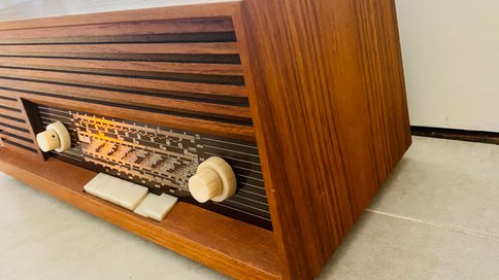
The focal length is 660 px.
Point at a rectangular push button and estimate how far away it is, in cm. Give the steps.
Pixel: (117, 190)
Opposite edges: (86, 184), (143, 198)
Span in pixels = sqrt((143 - 86)**2 + (198 - 184)**2) = 59 px
Real span ~ 5.0 cm
Distance from the camera = focal length * real span / span in pixels = 660 * 5.0 / 59 = 55.9 cm
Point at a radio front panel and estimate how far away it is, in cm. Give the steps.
Pixel: (163, 159)
Opposite edges: (39, 117), (264, 189)
Span in pixels = sqrt((264 - 39)**2 + (189 - 117)**2) = 236 px
Real span ~ 18.8 cm
Distance from the camera = focal length * real span / span in pixels = 660 * 18.8 / 236 = 52.6 cm
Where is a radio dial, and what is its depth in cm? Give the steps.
Pixel: (212, 181)
Opposite edges: (191, 195), (232, 169)
Span in pixels = sqrt((232 - 191)**2 + (195 - 169)**2) = 49 px
Real span ~ 3.4 cm
Distance from the camera = focal length * real span / span in pixels = 660 * 3.4 / 49 = 45.8 cm
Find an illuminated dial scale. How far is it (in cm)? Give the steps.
Pixel: (132, 154)
Opposite edges: (77, 132), (196, 169)
Span in pixels = sqrt((196 - 77)**2 + (169 - 132)**2) = 125 px
Real span ~ 10.1 cm
Distance from the camera = focal length * real span / span in pixels = 660 * 10.1 / 125 = 53.3 cm
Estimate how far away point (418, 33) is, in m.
0.597
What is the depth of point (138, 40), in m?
0.455
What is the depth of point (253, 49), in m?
0.399
